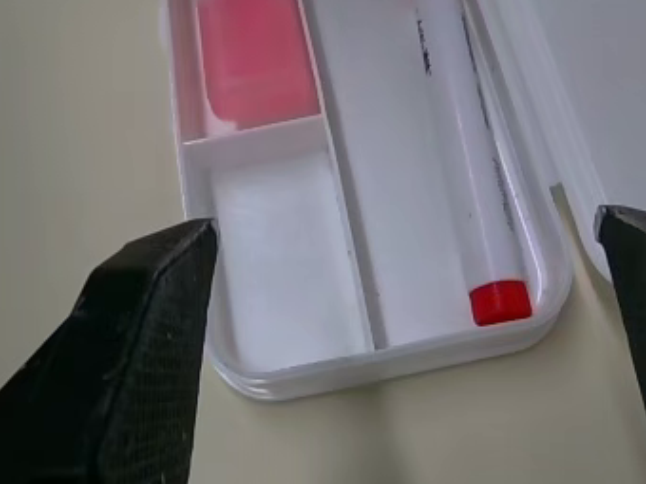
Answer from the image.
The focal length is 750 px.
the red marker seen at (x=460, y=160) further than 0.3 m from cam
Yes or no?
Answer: No.
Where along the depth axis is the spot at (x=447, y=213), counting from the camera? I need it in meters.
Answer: 0.193
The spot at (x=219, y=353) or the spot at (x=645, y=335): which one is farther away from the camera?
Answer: spot at (x=219, y=353)
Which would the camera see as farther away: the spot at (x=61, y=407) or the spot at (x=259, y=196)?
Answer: spot at (x=259, y=196)
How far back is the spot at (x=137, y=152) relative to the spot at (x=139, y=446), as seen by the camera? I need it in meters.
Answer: 0.141
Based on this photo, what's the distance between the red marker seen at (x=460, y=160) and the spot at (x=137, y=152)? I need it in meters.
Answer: 0.091
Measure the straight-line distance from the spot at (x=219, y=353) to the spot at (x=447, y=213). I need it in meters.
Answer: 0.067
